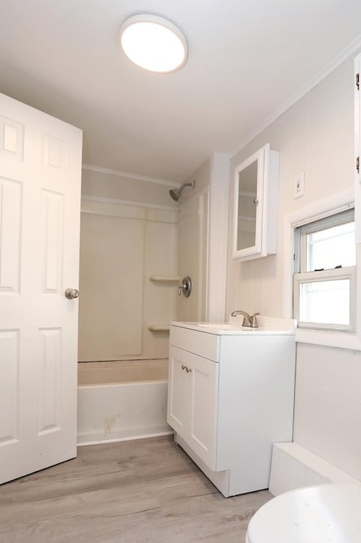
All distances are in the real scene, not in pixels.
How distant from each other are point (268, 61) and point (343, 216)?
83cm

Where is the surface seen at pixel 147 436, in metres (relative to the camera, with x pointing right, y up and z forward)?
(-0.23, -1.20, 2.49)

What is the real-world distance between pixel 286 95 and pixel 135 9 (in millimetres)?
894

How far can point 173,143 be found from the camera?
2682 mm

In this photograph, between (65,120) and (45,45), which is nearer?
(45,45)

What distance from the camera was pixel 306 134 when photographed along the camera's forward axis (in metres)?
1.87

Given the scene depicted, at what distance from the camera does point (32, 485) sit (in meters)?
1.80

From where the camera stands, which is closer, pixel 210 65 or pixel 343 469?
pixel 343 469

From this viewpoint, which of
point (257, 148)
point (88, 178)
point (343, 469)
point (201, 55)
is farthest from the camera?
point (88, 178)

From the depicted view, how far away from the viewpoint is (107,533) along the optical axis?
1.40 m

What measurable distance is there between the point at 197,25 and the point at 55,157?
105 cm

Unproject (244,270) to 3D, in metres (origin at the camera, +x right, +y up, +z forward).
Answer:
(0.45, 0.00, 2.44)

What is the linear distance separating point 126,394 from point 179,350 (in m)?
0.61

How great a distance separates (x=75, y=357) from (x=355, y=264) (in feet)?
5.44

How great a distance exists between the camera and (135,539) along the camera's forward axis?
1.35 m

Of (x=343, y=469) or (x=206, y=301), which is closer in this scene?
(x=343, y=469)

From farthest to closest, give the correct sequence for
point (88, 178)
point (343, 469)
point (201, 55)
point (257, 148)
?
point (88, 178) → point (257, 148) → point (201, 55) → point (343, 469)

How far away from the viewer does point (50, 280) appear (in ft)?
6.85

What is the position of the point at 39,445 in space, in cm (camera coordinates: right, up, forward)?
(-79, -98, 197)

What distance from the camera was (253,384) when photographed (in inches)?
67.3

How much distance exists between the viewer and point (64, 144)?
2.22 m

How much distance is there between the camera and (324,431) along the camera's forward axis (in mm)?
1547

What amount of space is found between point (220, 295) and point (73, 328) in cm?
109
